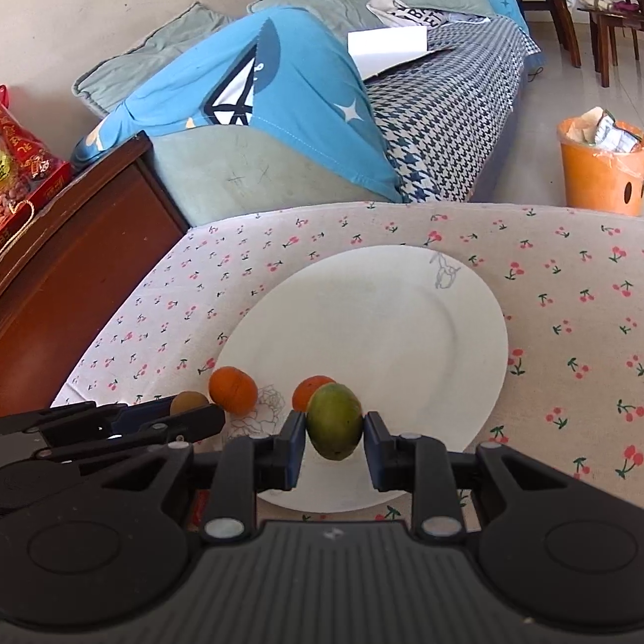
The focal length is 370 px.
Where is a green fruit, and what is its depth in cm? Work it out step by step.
Pixel: (333, 407)
Endpoints: (332, 383), (336, 460)
Span in the image = √((336 - 332)² + (460 - 383)²) = 77 px
Actual span ≈ 3.1 cm
Distance from the camera = focal length · actual span / span in the image = 370 · 3.1 / 77 = 14.9 cm
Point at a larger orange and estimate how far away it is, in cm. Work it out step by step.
Pixel: (231, 388)
Endpoints: (211, 375), (255, 405)
Span in the image = √((255 - 211)² + (405 - 375)²) = 53 px
Actual span ≈ 3.4 cm
Distance from the camera = focal length · actual span / span in the image = 370 · 3.4 / 53 = 23.7 cm
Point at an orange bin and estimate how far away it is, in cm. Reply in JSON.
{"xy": [603, 180], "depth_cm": 46.6}
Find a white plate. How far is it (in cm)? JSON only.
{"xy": [402, 325], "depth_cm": 24.5}
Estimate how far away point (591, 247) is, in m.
0.22
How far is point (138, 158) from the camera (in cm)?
43.1
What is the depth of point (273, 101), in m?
0.29
